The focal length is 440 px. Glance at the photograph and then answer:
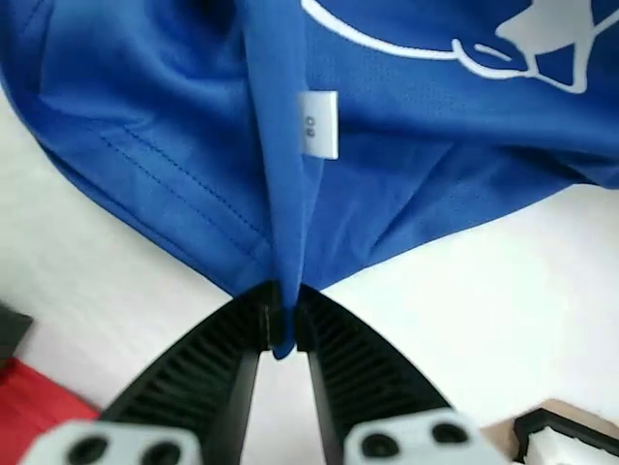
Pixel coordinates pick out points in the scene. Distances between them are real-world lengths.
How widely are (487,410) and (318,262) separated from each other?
0.363 feet

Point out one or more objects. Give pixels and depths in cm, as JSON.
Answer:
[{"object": "blue shirt", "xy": [387, 184], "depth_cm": 15.7}, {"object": "small white label", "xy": [319, 124], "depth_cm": 13.9}]

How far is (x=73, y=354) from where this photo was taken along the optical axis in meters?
0.195

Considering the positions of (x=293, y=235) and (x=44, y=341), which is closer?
(x=293, y=235)

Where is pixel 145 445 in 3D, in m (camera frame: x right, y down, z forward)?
(-0.026, 0.034, 0.071)

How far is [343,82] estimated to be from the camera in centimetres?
14.0

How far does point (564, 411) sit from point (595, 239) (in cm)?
8.5

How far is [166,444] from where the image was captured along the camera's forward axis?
0.072 metres

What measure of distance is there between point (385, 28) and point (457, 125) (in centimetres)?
3.8

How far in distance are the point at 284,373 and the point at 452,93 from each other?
0.134 m

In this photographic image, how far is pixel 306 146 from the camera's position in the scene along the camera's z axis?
0.144 m

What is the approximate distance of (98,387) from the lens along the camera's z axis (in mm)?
201

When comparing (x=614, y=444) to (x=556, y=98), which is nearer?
(x=556, y=98)

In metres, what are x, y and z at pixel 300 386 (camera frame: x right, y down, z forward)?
(-0.004, 0.070, 0.199)

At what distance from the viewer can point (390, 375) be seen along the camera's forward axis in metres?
0.093

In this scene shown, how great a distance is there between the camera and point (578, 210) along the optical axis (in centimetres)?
16.6

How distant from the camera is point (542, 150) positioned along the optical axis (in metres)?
0.149

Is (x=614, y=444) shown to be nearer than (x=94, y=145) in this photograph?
No
